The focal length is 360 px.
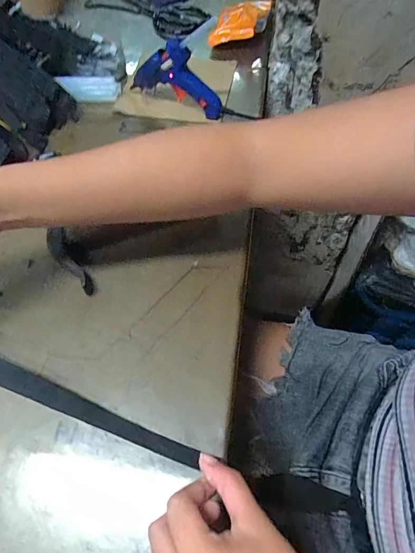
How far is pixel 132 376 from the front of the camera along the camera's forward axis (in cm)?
31.9

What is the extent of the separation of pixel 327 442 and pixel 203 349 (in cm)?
18.8

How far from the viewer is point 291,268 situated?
897mm

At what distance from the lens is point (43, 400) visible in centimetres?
27.1

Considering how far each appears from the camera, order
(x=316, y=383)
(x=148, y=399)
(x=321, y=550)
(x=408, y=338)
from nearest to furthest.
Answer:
(x=148, y=399) → (x=321, y=550) → (x=316, y=383) → (x=408, y=338)

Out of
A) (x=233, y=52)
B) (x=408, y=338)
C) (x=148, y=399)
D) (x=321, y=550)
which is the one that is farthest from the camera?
(x=408, y=338)

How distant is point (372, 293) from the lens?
0.803 m

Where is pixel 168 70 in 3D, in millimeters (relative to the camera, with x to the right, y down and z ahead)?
(-51, -270, 464)

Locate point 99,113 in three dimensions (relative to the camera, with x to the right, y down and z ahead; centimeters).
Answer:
(-16.0, -24.0, 52.1)

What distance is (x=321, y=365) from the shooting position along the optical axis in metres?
0.463

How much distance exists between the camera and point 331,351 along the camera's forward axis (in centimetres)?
47.6

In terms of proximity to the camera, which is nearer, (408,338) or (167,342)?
(167,342)

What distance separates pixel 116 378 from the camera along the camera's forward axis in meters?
0.318

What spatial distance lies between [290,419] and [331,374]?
0.238 feet

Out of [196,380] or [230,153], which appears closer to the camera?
[230,153]

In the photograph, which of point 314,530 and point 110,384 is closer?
point 110,384

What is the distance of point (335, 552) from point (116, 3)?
953 millimetres

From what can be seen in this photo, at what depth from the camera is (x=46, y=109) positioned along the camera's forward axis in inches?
19.05

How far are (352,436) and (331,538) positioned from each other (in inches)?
3.76

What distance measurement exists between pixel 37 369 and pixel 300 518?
29.4 centimetres

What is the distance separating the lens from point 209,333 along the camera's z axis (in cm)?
34.0

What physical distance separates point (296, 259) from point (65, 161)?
668mm

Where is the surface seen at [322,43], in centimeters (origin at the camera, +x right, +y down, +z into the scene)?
(14.4, -29.1, 44.6)
